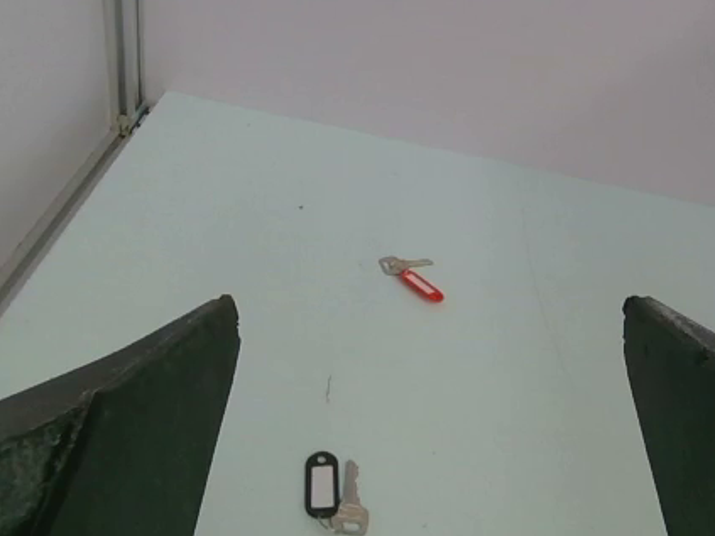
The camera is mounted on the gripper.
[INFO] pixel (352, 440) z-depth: 47.7 centimeters
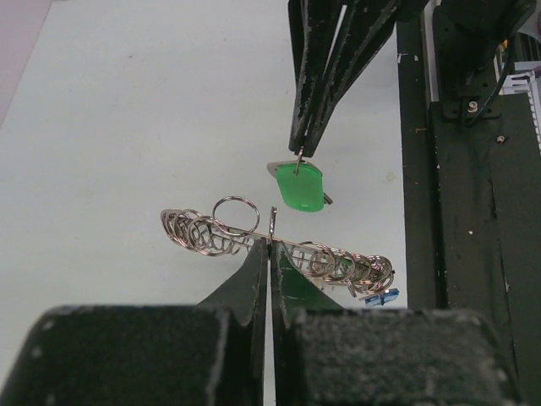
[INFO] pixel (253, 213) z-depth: 45.0 centimeters
